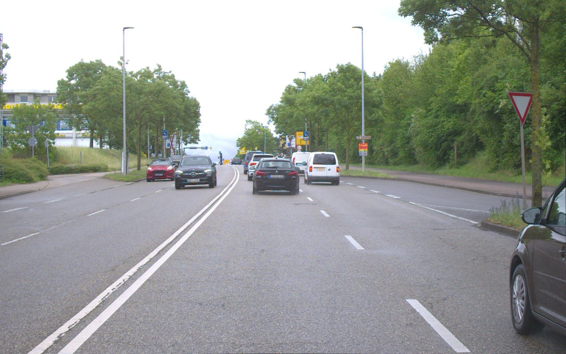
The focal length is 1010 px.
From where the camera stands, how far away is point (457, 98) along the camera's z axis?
219 ft

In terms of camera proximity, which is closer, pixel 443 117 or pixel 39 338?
pixel 39 338

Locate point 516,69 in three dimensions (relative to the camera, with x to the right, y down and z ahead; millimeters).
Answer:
(11636, -5084, 49971)

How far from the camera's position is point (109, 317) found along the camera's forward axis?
9864 millimetres

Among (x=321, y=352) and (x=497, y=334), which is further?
(x=497, y=334)

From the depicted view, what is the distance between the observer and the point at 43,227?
77.7 feet

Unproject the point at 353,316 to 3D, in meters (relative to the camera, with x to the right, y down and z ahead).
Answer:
(0.70, 1.38, 9.83)

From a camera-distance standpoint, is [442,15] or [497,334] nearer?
[497,334]

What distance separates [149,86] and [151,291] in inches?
2473

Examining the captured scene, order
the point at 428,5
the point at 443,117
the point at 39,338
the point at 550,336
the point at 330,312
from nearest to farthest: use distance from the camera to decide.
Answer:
the point at 550,336 < the point at 39,338 < the point at 330,312 < the point at 428,5 < the point at 443,117

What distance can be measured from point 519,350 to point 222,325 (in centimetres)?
276

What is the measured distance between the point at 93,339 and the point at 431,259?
800 cm

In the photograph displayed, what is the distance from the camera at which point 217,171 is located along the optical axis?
4940 cm

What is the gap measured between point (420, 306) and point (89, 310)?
343 cm

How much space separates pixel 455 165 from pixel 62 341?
59884mm

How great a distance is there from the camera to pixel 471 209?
29.6 m

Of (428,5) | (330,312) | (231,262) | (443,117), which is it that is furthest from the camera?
(443,117)

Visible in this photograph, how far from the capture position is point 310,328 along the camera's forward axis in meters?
9.20

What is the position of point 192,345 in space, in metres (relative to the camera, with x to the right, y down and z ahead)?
(-0.73, 1.42, 8.37)

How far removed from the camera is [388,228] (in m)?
22.2

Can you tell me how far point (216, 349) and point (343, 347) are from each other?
1.06m

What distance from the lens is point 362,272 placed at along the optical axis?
14.0m

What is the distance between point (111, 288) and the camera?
39.0 ft
